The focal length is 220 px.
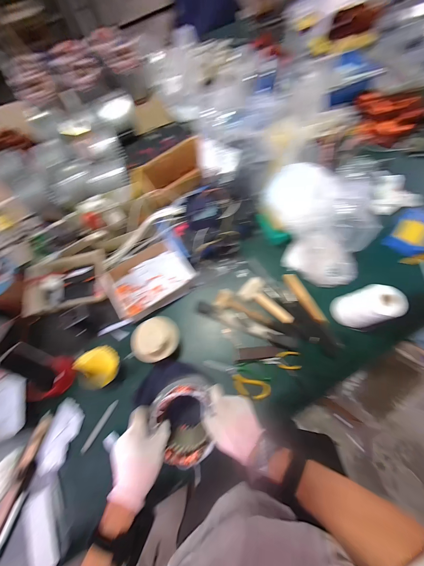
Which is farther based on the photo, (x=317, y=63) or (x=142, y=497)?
(x=317, y=63)

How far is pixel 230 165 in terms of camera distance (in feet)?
2.136

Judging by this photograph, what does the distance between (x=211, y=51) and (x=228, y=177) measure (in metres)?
0.948

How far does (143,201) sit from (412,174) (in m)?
1.089

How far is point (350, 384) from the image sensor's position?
47.54 inches

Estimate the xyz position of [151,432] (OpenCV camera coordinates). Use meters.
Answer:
(-0.117, 0.292, 0.424)

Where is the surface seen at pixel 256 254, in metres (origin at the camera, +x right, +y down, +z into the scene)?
(0.159, -0.101, 0.778)

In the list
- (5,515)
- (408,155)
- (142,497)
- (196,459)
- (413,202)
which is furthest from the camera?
(408,155)

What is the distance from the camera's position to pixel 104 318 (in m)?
0.749

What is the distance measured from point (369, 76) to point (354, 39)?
0.399 meters

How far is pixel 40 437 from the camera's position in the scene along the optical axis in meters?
0.610

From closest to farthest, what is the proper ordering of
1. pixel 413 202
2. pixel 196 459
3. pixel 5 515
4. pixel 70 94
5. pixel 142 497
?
1. pixel 142 497
2. pixel 196 459
3. pixel 5 515
4. pixel 413 202
5. pixel 70 94

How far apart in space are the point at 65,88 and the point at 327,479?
5.171 feet

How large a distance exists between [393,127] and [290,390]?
3.760 ft

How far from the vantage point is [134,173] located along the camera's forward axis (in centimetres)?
73.5

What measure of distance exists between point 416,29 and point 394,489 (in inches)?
92.13

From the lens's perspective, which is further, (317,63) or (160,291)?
(317,63)

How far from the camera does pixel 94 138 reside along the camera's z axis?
2.499 ft

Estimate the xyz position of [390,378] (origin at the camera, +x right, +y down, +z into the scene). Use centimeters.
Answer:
(84.4, 45.2, 102.9)

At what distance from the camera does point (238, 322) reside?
26.58 inches

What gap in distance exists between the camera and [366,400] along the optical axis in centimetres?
111.4

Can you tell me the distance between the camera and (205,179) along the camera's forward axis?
2.183 ft
